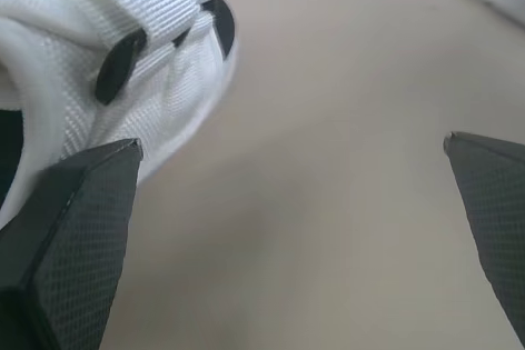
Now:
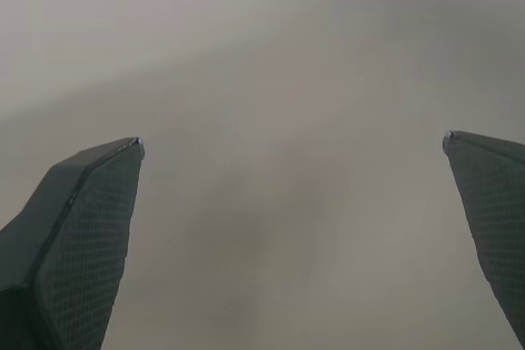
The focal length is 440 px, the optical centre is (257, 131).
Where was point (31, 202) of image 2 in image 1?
on the gripper
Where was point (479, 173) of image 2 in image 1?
on the gripper
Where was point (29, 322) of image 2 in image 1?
on the gripper
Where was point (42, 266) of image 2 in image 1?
on the gripper
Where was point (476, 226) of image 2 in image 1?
on the gripper
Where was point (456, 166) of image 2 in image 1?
on the gripper
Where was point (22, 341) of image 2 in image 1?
on the gripper
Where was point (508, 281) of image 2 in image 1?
on the gripper
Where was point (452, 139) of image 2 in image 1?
on the gripper
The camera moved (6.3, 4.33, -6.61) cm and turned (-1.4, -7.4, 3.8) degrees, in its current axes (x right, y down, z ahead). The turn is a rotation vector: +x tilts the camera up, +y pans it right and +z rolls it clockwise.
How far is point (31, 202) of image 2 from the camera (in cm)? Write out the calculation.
In image 1: it moves with the camera, so can't triangulate
Depth ≈ 6.8 cm
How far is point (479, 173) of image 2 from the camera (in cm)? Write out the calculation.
In image 1: it moves with the camera, so can't triangulate
Depth ≈ 8.9 cm
